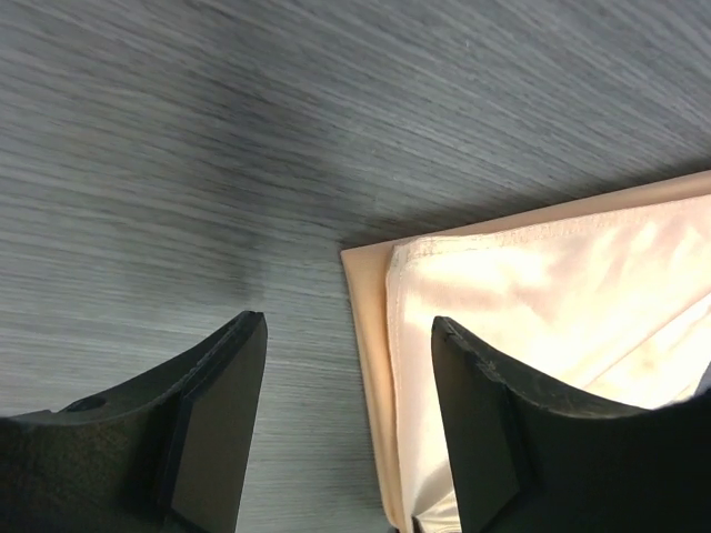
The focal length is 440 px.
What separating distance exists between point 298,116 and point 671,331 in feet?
0.798

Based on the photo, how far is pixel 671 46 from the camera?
0.161m

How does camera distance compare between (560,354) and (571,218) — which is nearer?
(571,218)

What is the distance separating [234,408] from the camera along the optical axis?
0.111 m

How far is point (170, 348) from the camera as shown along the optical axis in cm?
16.0

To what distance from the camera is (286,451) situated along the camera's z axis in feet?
0.693

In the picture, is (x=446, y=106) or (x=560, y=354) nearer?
(x=446, y=106)

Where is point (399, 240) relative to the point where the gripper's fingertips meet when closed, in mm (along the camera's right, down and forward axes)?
(20, -29, 18)

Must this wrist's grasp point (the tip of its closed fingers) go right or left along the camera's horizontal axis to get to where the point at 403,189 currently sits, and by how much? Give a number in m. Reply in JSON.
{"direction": "right", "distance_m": 0.020}

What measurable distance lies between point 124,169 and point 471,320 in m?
0.146

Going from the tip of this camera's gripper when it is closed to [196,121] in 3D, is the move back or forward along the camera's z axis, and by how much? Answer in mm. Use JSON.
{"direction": "back", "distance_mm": 25}

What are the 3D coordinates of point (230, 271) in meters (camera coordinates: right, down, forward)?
(-0.044, 0.001, 0.152)

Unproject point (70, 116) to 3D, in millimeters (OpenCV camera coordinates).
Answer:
(-75, -40, 114)

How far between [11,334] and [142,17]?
10.6 centimetres

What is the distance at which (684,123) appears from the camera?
0.184 meters

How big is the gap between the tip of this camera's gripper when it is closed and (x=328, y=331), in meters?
0.033

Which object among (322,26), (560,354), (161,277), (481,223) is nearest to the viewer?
(322,26)

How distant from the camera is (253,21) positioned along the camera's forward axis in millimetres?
116

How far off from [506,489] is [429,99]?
0.115 m

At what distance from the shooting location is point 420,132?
0.148 m

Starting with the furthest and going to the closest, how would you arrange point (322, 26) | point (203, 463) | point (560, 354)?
point (560, 354) > point (322, 26) > point (203, 463)

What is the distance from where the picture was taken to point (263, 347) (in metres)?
0.148

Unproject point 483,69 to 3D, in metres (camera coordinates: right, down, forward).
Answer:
(0.042, -0.066, 0.143)

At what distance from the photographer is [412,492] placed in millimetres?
266

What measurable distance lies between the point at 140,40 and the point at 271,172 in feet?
0.160

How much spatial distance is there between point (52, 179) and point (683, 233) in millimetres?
254

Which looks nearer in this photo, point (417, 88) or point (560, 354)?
point (417, 88)
